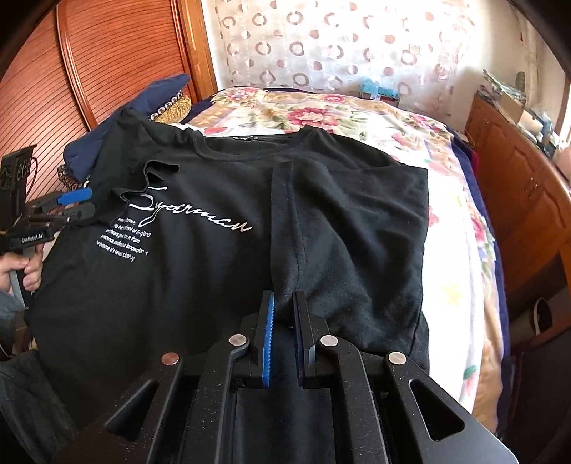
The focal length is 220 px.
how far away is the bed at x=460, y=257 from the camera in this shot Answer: 16.7 centimetres.
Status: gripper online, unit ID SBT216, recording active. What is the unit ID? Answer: SBT216
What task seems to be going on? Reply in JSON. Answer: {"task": "folding or spreading out a black garment"}
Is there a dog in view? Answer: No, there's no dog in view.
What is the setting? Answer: A bedroom, at a bed
